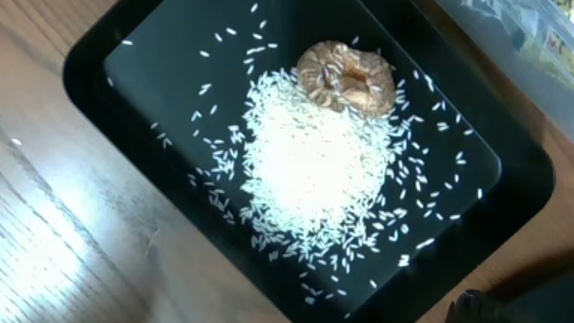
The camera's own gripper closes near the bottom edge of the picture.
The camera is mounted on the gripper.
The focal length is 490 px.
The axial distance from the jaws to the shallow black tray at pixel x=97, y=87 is 9.2 inches.
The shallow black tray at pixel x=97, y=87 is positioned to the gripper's left.
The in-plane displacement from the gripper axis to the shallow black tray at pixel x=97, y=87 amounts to 3.2 inches to the left and 1.3 inches down.
